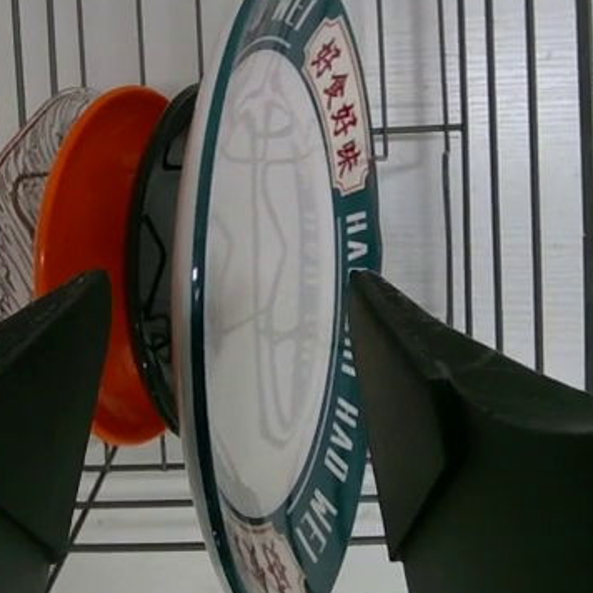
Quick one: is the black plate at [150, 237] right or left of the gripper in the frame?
left
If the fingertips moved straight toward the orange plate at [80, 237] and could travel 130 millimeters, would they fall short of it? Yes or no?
no
